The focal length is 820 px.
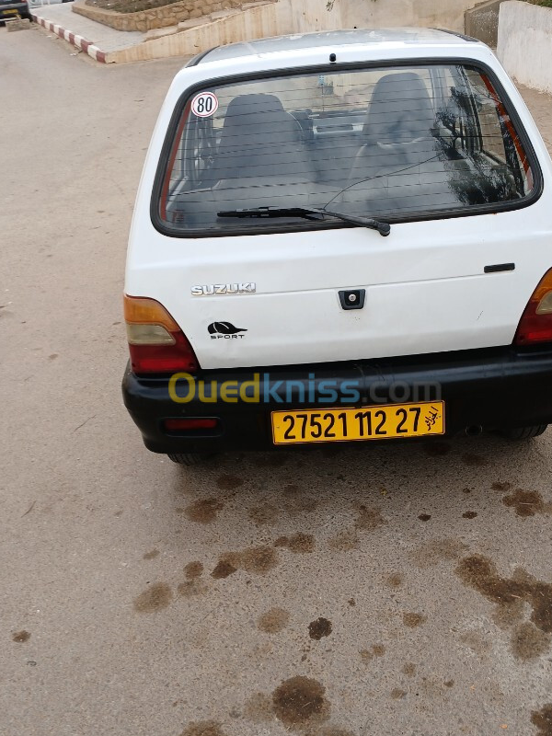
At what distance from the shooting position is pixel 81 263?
635 centimetres

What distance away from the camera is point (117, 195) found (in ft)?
26.7

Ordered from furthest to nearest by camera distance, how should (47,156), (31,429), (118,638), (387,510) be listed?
(47,156) → (31,429) → (387,510) → (118,638)

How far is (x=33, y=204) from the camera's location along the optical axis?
8205mm

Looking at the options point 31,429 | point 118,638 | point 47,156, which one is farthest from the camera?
point 47,156

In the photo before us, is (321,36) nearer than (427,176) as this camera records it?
No

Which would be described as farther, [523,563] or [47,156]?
[47,156]

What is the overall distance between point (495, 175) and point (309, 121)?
2.28 ft

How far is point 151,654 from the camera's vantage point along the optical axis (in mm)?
2576

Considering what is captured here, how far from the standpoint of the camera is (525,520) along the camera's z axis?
3038 millimetres

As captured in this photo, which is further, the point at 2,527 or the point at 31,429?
the point at 31,429

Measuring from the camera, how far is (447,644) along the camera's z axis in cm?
249

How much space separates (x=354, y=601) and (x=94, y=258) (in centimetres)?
439

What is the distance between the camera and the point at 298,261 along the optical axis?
108 inches

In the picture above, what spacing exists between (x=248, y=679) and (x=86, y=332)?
10.2 feet

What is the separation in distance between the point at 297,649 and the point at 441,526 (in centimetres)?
80

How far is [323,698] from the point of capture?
2346 millimetres

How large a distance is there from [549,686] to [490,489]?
1039 millimetres

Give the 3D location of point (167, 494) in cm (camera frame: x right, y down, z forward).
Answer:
(-45, 53, 344)

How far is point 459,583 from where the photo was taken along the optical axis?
9.00 ft

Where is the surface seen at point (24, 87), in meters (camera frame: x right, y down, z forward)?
(-4.91, -5.47, 16.29)

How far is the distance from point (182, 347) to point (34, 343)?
2434 millimetres

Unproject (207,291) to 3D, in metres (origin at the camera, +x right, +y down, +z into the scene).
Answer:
(-0.23, -0.26, 2.80)
